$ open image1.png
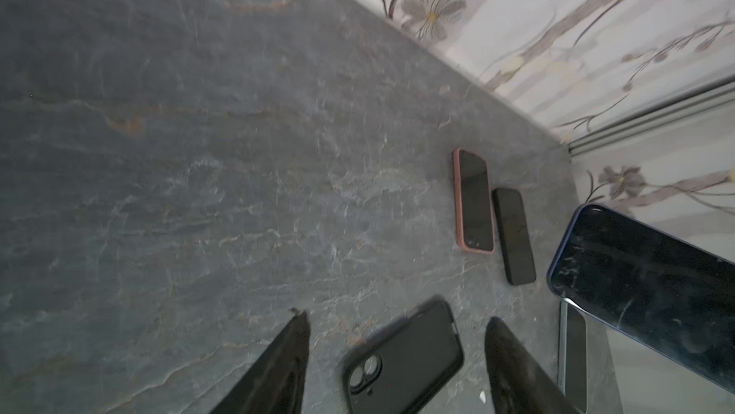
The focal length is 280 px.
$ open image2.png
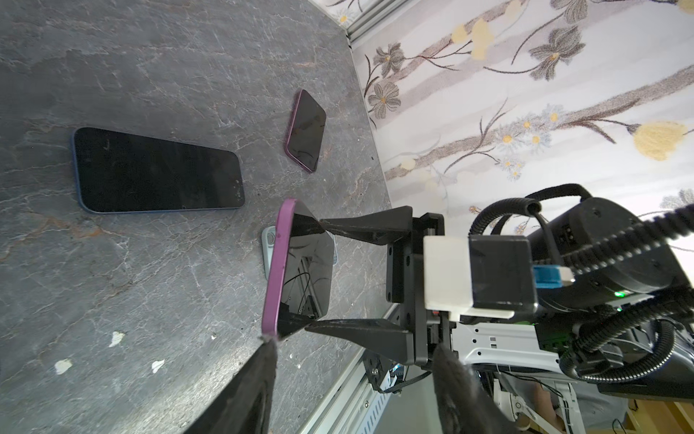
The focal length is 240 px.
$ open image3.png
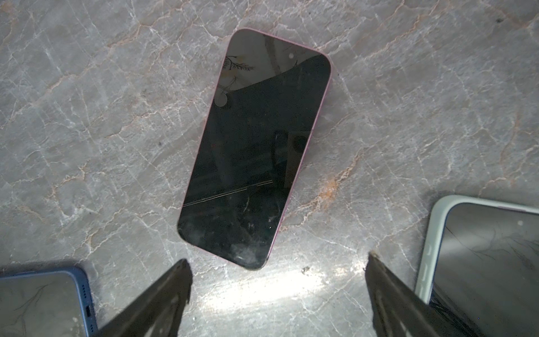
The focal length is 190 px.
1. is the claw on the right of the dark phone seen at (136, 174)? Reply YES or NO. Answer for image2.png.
YES.
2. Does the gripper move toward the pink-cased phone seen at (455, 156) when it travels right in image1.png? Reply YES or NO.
YES.
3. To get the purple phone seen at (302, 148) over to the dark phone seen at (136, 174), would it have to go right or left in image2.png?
left
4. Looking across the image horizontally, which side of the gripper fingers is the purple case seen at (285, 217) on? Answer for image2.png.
left
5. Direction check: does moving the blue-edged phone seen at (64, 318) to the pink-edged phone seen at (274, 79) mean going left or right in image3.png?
right
